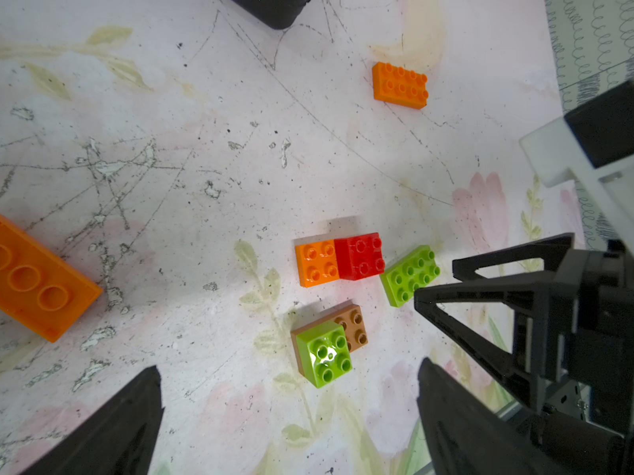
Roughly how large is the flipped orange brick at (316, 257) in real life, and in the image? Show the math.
Physical span ≈ 3.0 cm
Edge pixels: (314, 243), (320, 283)
Apparent span = √((320 − 314)² + (283 − 243)²) = 40 px
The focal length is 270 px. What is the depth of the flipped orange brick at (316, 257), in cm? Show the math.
Depth = focal length × physical span ÷ apparent span = 270 × 3.0 ÷ 40 = 20.2 cm
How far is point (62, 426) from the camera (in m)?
0.150
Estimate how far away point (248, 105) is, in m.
0.211
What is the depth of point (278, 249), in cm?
21.2
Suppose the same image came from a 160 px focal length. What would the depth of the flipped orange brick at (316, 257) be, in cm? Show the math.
Depth = focal length × physical span ÷ apparent span = 160 × 3.0 ÷ 40 = 12.0 cm
